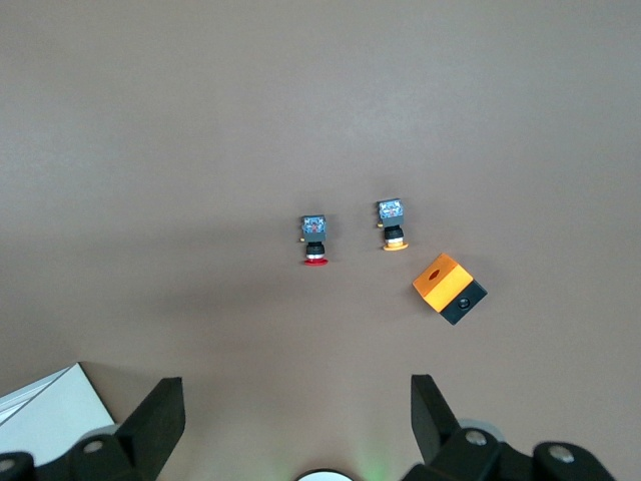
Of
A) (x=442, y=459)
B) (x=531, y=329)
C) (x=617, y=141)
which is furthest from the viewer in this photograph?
(x=531, y=329)

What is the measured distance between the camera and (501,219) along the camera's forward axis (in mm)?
612

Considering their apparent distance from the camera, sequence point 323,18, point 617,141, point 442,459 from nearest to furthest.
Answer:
1. point 442,459
2. point 323,18
3. point 617,141

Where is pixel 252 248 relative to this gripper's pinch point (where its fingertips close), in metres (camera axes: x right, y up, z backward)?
(-0.102, 0.050, -0.460)

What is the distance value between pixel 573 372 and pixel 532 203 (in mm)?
313

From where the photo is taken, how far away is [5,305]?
2.104ft

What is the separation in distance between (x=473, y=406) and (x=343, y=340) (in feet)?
0.874

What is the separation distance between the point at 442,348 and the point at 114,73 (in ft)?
2.214

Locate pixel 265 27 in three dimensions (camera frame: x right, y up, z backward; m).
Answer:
(-0.082, 0.308, -0.553)

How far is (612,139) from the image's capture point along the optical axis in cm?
58.6

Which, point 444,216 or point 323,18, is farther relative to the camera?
point 444,216

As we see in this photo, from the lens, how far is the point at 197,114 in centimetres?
58.0

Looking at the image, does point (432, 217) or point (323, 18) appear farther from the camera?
point (432, 217)

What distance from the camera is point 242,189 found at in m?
0.604

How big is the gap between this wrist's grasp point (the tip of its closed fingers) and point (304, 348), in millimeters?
511

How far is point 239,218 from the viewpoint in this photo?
24.16 inches

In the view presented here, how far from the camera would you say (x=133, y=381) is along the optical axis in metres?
0.671

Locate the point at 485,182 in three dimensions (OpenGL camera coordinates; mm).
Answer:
(252, 92, -600)

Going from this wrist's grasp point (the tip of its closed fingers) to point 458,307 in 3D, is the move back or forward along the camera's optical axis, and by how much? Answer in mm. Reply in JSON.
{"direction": "forward", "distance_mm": 399}

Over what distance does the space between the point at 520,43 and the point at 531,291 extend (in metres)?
0.383

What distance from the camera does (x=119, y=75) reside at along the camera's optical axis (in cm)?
56.8

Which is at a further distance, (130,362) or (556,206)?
(130,362)

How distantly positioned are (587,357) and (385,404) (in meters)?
0.359

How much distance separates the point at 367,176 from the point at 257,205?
176mm

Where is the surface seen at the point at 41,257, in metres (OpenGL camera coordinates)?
(-0.458, -0.024, -0.625)

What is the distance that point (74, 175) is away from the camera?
59.9cm

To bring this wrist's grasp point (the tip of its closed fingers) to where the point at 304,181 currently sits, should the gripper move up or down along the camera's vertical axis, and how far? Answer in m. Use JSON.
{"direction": "up", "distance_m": 0.153}
